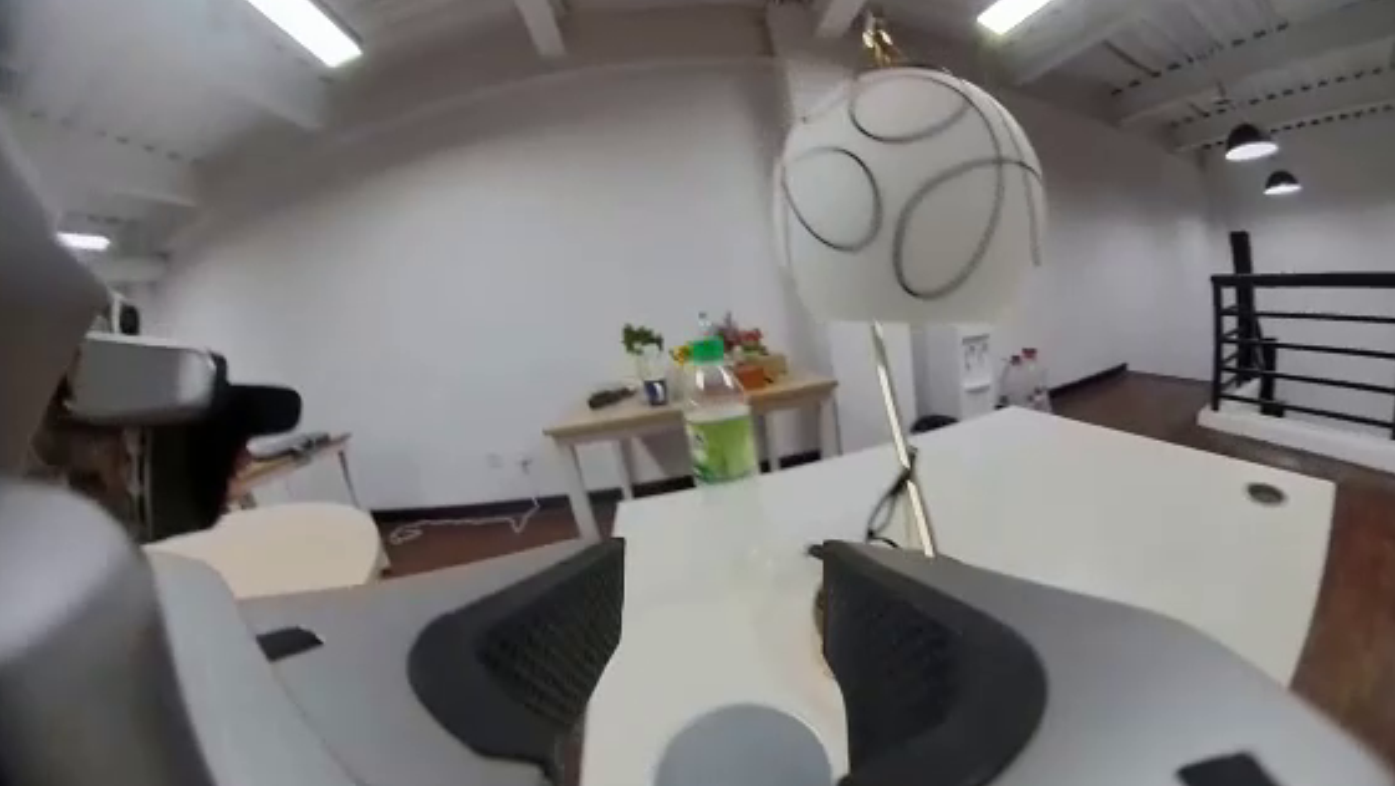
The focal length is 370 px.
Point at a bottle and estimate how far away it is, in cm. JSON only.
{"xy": [719, 431], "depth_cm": 32.2}
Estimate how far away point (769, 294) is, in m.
2.310
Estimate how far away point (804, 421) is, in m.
2.406
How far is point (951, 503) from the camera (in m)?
0.438
